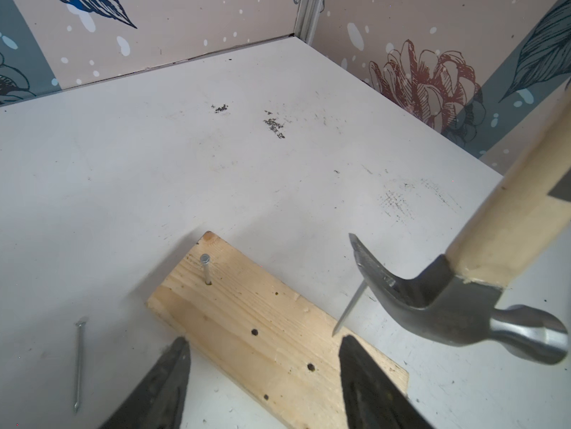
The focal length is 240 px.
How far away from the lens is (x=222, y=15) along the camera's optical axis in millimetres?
479

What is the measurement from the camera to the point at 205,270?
176mm

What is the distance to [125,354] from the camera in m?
0.19

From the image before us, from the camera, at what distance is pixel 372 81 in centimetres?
60.5

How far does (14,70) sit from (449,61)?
0.72 meters

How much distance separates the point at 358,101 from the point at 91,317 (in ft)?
1.73

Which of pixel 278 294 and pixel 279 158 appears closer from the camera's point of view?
pixel 278 294

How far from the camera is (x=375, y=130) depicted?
0.46 metres

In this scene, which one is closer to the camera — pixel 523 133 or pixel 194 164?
pixel 194 164

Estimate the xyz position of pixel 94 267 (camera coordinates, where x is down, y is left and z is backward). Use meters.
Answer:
(0.048, 0.183, -0.215)

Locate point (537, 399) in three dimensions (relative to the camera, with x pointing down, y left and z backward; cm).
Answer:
(16.9, -24.4, -26.3)

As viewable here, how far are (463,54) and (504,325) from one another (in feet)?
1.65

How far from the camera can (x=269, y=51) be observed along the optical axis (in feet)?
1.75

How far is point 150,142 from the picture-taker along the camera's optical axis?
1.026 feet

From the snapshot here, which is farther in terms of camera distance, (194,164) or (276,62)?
(276,62)

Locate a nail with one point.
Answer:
(349,311)

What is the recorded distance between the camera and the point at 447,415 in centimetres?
23.2

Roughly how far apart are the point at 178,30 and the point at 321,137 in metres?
0.33
